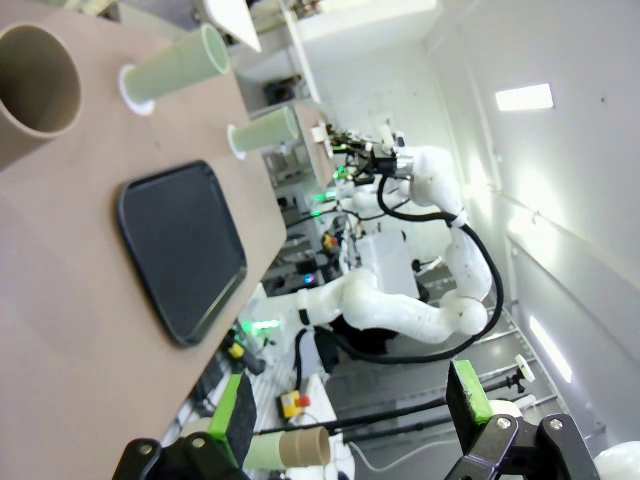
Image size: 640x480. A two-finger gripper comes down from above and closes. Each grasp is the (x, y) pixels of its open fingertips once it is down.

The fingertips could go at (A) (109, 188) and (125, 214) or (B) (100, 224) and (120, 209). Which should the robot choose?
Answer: A

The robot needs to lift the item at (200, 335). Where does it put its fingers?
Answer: [[136, 294], [153, 275]]

